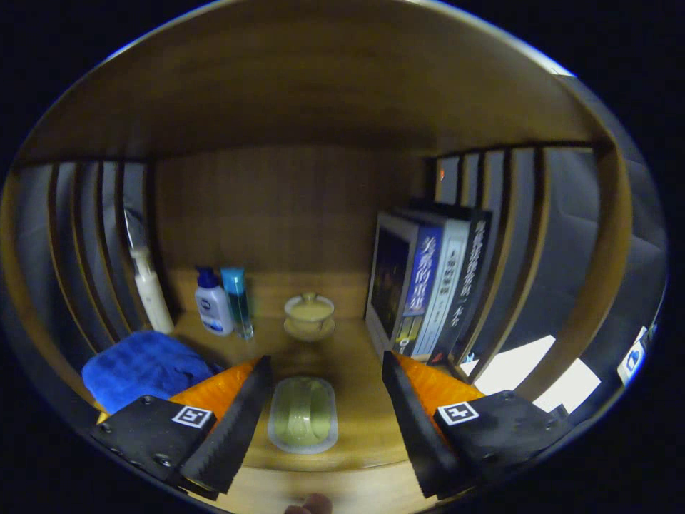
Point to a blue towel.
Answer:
(143, 368)

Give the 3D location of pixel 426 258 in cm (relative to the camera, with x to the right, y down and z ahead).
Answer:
(9.5, 0.2, 25.4)

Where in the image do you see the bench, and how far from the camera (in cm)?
(358,372), 32.0 cm

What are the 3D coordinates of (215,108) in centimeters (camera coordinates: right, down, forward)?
(-12.5, -17.6, 16.3)

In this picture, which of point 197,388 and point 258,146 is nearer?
point 197,388

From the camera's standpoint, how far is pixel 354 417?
0.228 m

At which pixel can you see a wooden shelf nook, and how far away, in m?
[293, 214], 0.409 m

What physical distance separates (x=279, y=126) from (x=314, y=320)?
1.115ft

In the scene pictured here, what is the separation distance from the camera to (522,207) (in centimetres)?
89.6

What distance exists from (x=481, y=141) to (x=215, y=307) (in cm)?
51.0

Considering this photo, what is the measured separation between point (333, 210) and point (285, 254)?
0.430 feet

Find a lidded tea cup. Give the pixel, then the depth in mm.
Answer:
(308,314), 375 mm

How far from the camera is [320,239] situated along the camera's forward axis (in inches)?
16.94

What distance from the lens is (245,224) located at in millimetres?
403

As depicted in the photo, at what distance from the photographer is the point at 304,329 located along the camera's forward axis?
382 mm

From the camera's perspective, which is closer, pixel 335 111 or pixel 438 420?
pixel 438 420

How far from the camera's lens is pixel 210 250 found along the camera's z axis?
410 mm

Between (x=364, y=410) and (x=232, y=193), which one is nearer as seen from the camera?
(x=364, y=410)

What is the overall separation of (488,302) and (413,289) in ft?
0.358

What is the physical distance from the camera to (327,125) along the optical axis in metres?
0.260

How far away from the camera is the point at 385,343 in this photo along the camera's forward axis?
33.4cm
